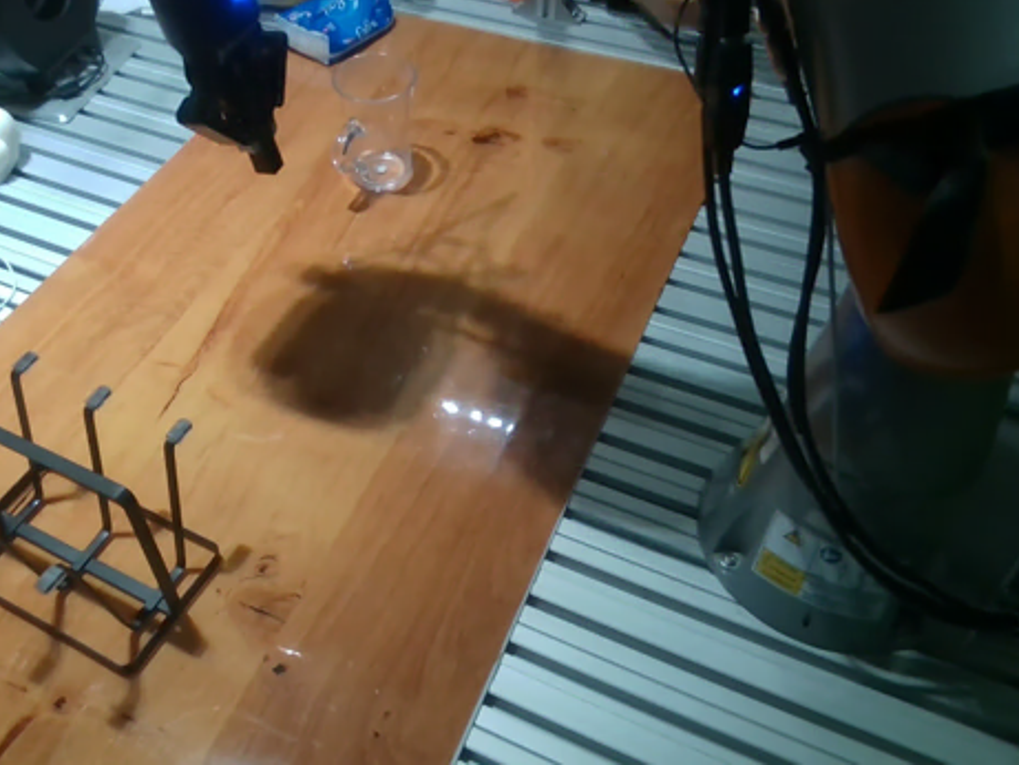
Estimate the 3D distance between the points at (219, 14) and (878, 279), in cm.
46.9
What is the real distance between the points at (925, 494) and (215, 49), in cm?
57.5
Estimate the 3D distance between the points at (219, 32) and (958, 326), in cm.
51.1
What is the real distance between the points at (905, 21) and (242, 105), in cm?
47.4
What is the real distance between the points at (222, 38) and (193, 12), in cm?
2.7
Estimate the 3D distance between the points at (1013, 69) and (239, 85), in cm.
50.9
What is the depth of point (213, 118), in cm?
75.7
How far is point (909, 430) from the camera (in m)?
0.652
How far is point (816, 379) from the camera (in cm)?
68.8
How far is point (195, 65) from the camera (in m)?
0.745
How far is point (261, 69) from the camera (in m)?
0.788
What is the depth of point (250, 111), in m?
0.786
